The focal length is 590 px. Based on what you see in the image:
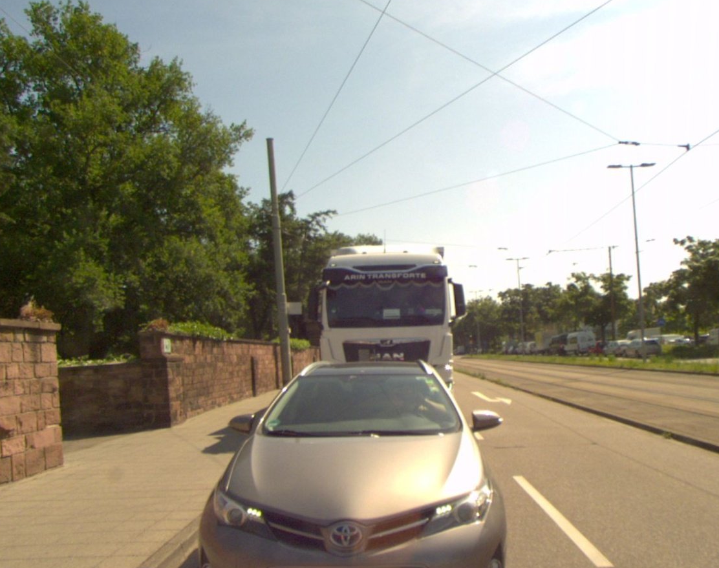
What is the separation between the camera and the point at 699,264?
39467 mm

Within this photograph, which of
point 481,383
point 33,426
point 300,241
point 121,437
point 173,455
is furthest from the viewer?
point 300,241

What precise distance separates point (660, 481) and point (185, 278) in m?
28.2

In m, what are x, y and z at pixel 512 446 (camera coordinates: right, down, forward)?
(2.60, 2.75, 9.51)

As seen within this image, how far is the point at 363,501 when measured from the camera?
3081mm

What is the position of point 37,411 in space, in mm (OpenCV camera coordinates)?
(-4163, 1696, 7818)

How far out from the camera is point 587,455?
27.9 ft

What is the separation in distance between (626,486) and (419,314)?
17.9 ft

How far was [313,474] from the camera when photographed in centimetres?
332

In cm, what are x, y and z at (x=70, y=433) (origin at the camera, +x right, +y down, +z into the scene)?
(-626, 332, 1294)

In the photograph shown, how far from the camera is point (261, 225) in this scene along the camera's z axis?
125ft

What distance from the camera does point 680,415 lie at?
11726 mm

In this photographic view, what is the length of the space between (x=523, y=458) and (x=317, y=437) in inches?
178

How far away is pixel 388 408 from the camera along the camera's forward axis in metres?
4.78

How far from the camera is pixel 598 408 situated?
536 inches

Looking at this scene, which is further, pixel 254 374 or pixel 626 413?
pixel 254 374

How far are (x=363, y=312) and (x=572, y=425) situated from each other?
503cm

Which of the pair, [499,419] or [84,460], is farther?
[499,419]

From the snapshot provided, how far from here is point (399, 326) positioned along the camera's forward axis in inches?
418

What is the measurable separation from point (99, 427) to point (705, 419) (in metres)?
12.7

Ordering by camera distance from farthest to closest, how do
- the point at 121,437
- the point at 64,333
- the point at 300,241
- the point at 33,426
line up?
1. the point at 64,333
2. the point at 300,241
3. the point at 121,437
4. the point at 33,426

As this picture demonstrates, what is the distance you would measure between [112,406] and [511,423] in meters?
8.77

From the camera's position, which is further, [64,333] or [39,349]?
[64,333]
